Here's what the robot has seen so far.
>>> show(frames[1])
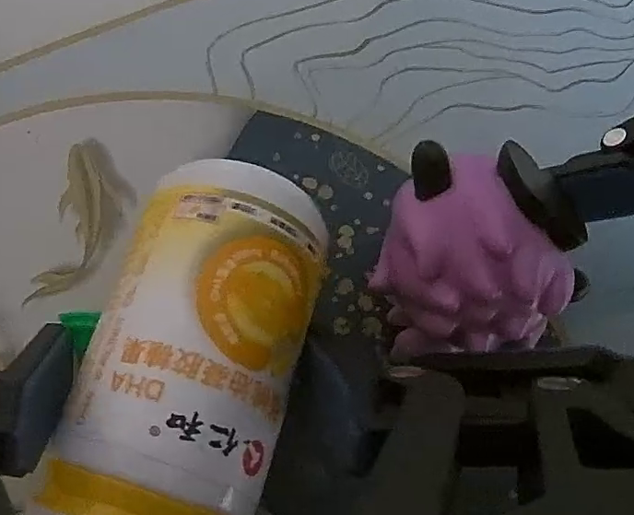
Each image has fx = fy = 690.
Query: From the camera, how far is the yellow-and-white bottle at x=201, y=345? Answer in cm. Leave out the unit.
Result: 12.8
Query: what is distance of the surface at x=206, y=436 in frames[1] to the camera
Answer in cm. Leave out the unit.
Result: 12.3
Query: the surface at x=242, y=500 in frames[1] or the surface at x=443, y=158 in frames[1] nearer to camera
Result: surface at x=242, y=500 in frames[1]
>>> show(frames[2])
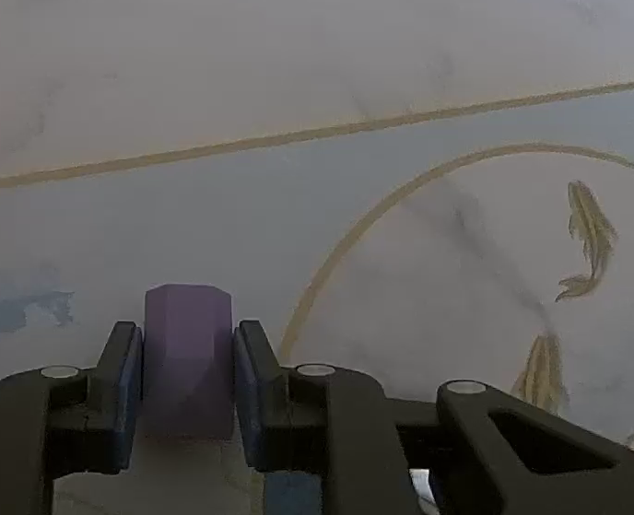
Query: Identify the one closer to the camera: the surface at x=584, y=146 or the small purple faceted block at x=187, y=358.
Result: small purple faceted block at x=187, y=358
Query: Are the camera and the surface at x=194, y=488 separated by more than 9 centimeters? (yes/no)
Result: Yes.
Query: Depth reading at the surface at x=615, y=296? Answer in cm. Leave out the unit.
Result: 22.4
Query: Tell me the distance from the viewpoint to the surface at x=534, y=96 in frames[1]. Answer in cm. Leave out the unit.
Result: 24.2
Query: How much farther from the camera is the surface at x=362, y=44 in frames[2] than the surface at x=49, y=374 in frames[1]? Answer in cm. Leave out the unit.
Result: 13.6
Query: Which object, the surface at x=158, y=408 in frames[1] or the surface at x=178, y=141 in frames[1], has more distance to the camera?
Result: surface at x=178, y=141 in frames[1]
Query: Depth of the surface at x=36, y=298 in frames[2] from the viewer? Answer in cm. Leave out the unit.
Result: 17.3
